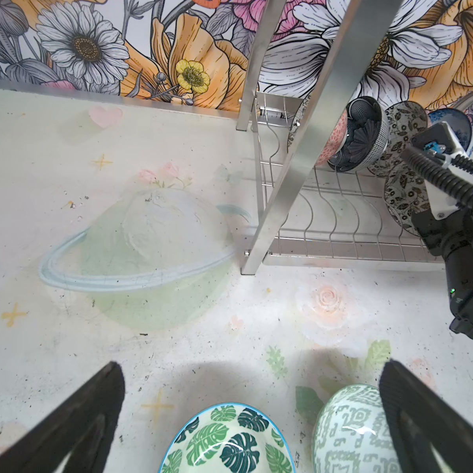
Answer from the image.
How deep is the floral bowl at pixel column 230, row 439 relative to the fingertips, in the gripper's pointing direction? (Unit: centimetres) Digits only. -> 9.4
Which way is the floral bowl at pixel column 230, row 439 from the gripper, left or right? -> left
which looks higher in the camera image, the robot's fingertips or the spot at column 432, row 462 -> the robot's fingertips
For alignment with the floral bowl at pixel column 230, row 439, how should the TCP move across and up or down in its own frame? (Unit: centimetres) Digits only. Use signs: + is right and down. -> [-2.2, 22.0]
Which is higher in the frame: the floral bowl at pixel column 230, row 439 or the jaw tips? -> the jaw tips
